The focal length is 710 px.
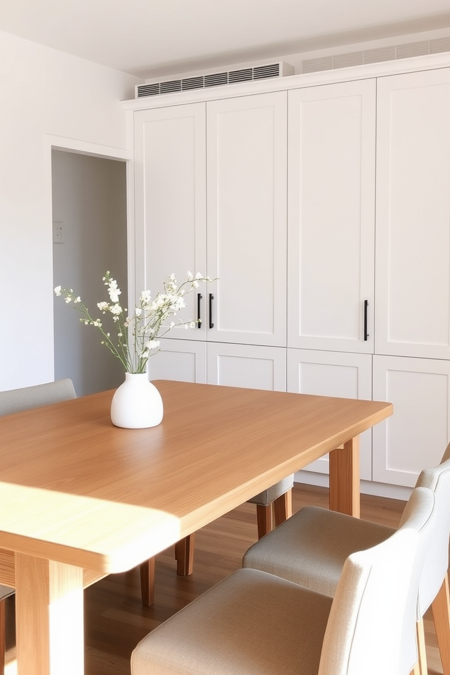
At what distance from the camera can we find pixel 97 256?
598 cm

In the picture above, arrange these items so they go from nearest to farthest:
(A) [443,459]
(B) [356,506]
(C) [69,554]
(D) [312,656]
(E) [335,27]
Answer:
(C) [69,554] < (D) [312,656] < (A) [443,459] < (B) [356,506] < (E) [335,27]

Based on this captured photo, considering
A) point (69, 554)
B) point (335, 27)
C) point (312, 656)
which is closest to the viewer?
point (69, 554)

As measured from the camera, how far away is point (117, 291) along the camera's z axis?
2148 mm

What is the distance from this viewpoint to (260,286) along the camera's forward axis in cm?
438

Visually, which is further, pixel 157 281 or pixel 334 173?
pixel 157 281

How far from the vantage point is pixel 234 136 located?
437 cm

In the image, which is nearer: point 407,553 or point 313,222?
point 407,553

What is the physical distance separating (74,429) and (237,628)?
0.87 metres

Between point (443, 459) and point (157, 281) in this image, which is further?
point (157, 281)

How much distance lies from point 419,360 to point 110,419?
2.15 m

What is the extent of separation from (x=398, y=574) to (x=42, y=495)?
73cm

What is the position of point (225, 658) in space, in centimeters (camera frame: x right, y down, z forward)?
(0, 63, 143)

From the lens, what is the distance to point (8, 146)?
3974 millimetres

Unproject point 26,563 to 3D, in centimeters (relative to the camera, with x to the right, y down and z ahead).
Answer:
(-37, 42, 132)

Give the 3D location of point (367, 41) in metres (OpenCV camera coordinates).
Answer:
(0.85, -1.76, 4.19)

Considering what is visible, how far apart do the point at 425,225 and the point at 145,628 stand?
8.17 feet

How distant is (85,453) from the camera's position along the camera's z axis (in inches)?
73.9

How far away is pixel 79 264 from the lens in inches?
229

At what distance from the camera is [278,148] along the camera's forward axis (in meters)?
4.23

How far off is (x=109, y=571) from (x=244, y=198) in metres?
3.44

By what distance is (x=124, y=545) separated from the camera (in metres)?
1.22

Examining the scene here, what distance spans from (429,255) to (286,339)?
98 centimetres
